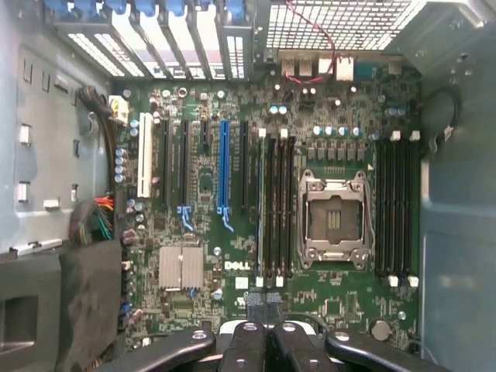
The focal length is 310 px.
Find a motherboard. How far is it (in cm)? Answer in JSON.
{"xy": [271, 186], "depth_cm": 32.0}
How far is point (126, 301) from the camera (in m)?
0.316
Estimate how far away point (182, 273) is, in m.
0.312
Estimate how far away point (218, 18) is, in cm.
21.5
